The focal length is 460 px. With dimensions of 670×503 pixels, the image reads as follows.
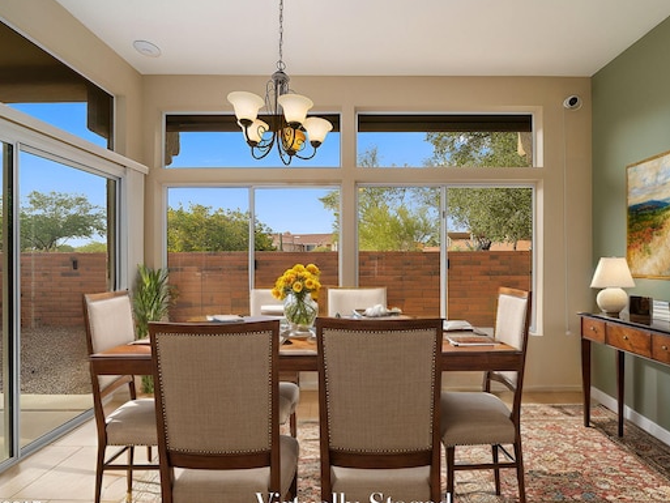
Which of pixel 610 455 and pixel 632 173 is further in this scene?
pixel 632 173

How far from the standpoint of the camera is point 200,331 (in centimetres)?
153

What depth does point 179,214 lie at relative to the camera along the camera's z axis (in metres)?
4.41

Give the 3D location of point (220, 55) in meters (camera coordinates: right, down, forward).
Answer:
(-0.95, -1.63, 3.86)

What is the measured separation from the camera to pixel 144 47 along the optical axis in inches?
146

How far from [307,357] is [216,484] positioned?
62cm

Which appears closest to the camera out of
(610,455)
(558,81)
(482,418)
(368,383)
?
(368,383)

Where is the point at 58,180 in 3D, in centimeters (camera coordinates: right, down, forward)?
(-192, -49, 325)

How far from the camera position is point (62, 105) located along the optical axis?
3.26 meters

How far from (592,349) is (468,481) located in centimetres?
222

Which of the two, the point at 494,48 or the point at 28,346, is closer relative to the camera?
the point at 28,346

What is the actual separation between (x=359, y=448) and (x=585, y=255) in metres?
3.45

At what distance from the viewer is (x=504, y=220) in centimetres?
436

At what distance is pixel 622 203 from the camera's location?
12.0ft

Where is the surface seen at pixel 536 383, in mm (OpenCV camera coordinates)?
(1851, 1214, 4192)

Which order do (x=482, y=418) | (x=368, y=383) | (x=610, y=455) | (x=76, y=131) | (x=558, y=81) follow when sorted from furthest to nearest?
(x=558, y=81)
(x=76, y=131)
(x=610, y=455)
(x=482, y=418)
(x=368, y=383)

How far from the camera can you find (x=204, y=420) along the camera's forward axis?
61.9 inches

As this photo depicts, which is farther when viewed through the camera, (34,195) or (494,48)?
(494,48)

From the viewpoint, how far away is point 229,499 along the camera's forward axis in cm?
158

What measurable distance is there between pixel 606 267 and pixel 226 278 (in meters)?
3.16

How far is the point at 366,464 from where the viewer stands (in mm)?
1626

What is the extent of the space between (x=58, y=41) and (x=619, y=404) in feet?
15.0

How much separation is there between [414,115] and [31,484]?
401cm
